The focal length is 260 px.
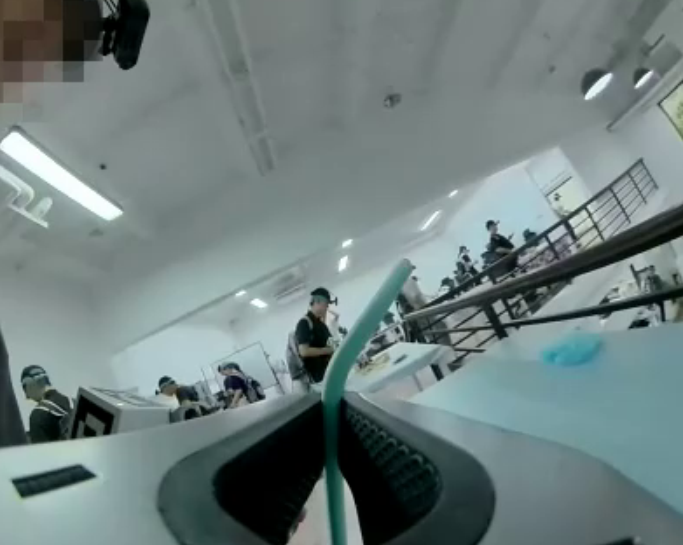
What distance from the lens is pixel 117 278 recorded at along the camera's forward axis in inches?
108.96

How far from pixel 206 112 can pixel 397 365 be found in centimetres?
278.4

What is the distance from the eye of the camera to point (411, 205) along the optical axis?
326.2 cm

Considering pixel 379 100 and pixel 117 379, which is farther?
pixel 379 100

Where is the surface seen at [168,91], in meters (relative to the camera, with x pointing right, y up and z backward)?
(-1.404, 1.475, -1.637)

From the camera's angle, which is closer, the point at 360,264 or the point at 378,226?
the point at 378,226

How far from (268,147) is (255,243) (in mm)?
1146

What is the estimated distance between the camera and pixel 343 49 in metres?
2.174

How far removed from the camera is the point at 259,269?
3001 mm

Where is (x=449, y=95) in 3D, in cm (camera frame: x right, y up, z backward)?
(172.2, 277.3, -349.8)

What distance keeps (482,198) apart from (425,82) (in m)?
2.684

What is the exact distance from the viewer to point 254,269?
9.825 ft

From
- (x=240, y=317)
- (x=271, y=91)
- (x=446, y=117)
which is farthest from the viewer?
(x=240, y=317)

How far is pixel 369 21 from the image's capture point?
1.968 m

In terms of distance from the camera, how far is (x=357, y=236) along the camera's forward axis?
3.174m

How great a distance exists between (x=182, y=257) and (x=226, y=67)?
2.177m

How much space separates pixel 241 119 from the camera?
7.384ft

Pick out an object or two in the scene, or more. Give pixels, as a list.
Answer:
- teal straw (334, 486)
